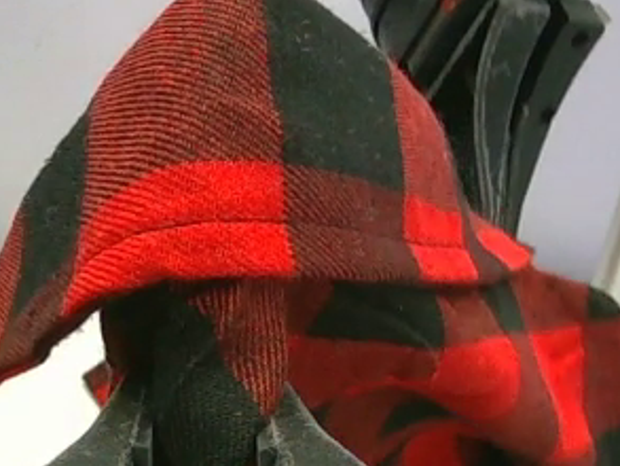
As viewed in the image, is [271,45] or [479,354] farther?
[479,354]

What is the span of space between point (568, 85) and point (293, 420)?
28.6cm

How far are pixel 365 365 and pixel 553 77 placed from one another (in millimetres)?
232

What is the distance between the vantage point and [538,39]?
0.351 meters

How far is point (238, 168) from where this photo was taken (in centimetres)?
12.3

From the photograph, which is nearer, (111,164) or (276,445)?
(276,445)

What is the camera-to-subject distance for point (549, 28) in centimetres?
35.0

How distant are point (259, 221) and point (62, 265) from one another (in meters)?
0.030

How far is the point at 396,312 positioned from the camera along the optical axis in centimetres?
15.9

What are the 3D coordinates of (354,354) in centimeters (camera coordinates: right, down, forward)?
(0.8, 2.3, 15.8)

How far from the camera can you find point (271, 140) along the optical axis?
0.126 m

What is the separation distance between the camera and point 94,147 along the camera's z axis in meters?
0.126

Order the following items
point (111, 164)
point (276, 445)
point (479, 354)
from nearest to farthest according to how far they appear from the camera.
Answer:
point (276, 445) < point (111, 164) < point (479, 354)

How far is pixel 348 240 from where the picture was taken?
13.2 cm

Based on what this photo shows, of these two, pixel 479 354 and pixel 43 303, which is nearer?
pixel 43 303

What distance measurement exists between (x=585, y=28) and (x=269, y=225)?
0.874 feet

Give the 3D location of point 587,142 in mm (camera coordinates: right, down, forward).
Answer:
(259, -83, 827)

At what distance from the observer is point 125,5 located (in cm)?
68.5

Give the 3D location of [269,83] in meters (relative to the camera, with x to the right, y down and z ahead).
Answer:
(-0.006, -0.023, 0.128)

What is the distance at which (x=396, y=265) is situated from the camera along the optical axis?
144 millimetres

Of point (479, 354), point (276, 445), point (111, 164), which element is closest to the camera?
point (276, 445)

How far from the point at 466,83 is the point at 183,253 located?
0.849 ft

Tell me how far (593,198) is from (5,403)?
590 mm
